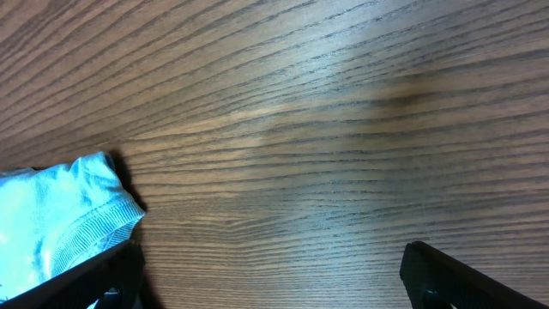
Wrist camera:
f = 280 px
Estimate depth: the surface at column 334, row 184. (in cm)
16.7 cm
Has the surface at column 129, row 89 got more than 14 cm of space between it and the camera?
yes
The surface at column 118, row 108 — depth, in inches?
7.7 in
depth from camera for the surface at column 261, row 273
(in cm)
20.4 cm
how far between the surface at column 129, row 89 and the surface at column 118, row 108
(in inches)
0.7 in
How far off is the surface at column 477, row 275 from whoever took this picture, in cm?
6.7 cm
